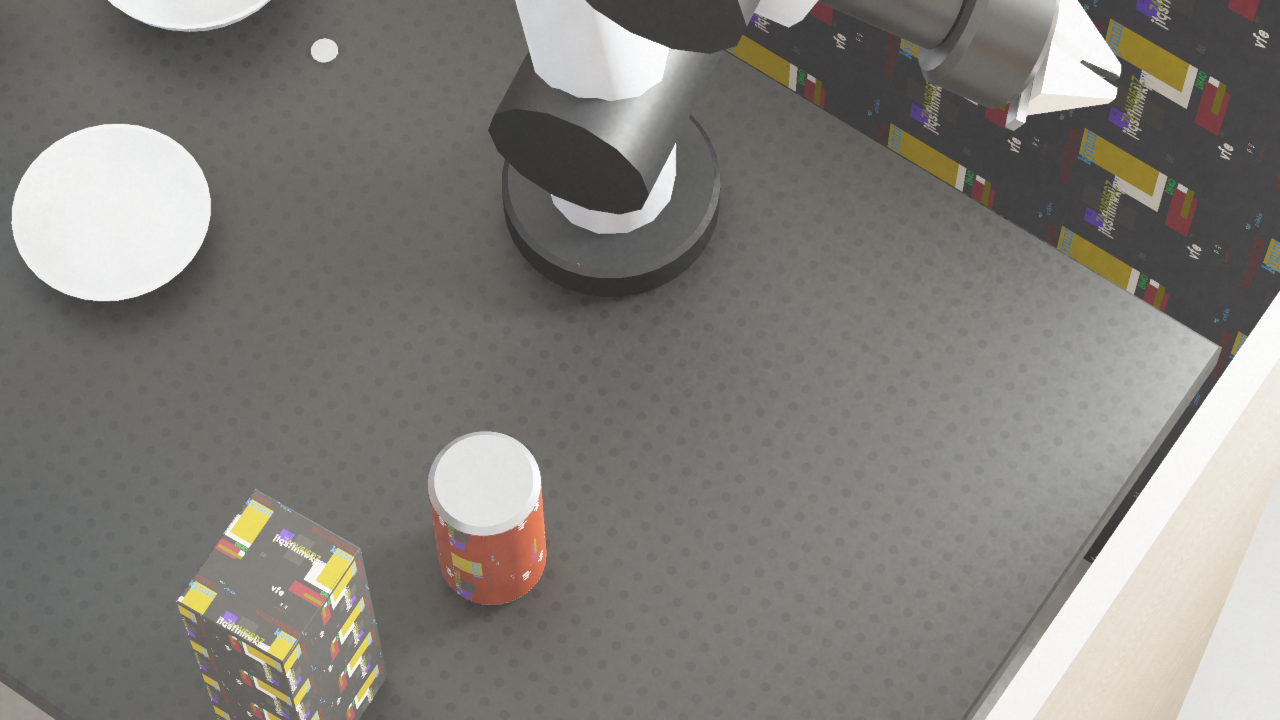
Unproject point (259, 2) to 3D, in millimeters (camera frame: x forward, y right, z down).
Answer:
(2258, -246, -231)

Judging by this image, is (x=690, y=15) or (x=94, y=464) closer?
(x=690, y=15)

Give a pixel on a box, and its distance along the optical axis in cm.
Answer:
[283,620], 190.5 cm

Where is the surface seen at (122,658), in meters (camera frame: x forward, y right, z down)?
(2.120, -0.314, 0.181)

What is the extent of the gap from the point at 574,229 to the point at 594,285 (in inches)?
1.47

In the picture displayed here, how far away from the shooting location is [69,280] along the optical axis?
7.261 ft

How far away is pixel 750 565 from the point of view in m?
2.14

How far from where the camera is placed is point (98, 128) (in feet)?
7.36

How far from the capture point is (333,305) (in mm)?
2219

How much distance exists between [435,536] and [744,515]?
0.650 ft

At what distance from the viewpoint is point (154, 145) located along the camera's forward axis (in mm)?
2244

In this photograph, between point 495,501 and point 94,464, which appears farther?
point 94,464

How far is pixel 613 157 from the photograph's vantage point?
205.5cm

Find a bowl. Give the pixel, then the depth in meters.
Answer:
(111, 212), 2.243 meters

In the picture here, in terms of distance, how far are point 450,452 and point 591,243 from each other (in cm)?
21.5

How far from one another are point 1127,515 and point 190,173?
0.70 m

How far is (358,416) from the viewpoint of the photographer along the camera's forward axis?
7.174 feet

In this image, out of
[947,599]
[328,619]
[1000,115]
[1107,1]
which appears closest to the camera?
[328,619]

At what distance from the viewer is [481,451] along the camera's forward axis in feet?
6.71
